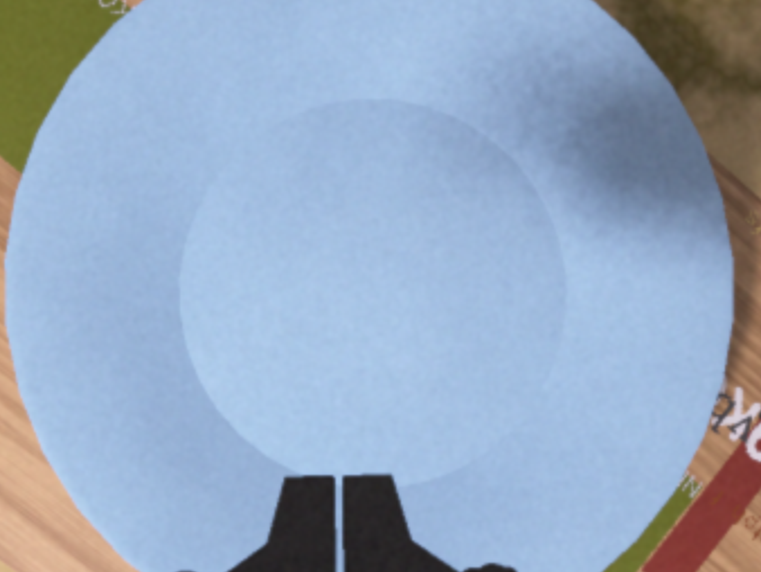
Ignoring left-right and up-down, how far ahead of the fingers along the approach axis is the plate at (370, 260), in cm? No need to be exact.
About 12 centimetres
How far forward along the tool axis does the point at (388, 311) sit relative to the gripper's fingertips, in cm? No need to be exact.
About 12 centimetres
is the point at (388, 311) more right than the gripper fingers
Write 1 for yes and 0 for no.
1
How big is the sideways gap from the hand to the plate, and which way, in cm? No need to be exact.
1 centimetre right
